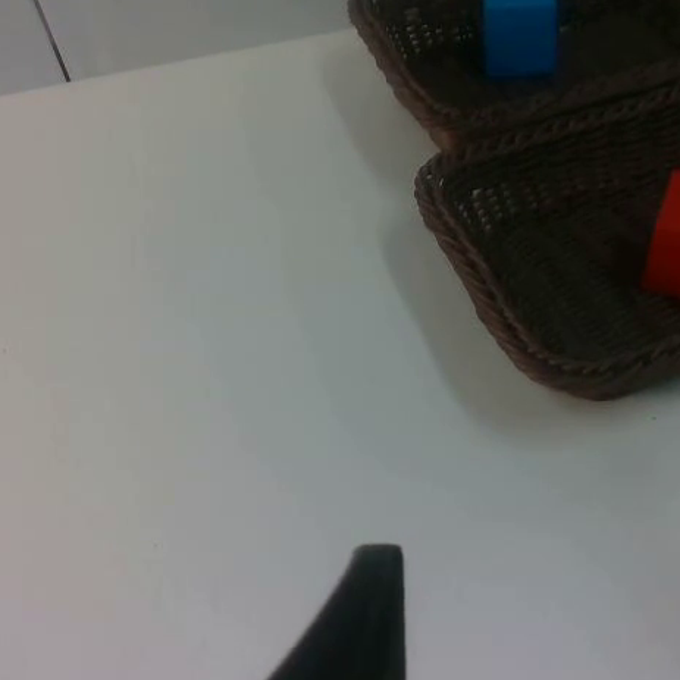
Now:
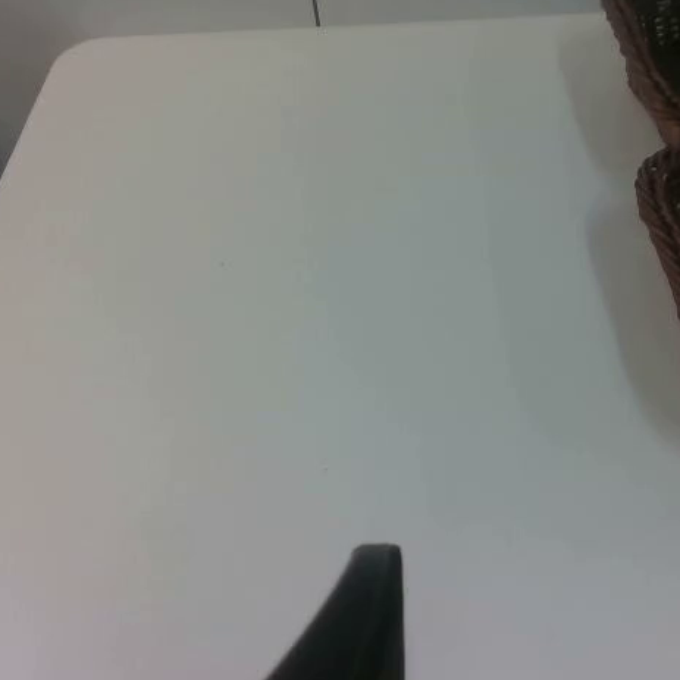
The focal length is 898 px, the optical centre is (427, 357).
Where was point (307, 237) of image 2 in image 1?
[94, 303]
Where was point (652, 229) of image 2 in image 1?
[438, 236]
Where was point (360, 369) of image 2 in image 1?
[175, 431]
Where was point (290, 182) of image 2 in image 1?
[64, 249]
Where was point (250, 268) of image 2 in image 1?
[36, 347]
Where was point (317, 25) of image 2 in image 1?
[65, 80]
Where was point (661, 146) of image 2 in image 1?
[434, 151]
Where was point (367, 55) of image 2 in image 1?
[126, 103]
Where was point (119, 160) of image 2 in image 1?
out of view
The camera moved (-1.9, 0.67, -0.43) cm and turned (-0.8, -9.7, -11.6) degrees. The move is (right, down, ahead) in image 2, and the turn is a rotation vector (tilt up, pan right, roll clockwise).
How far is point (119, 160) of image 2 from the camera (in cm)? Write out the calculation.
Same point in image 1: out of view, so can't triangulate
Depth ≈ 65.0 cm
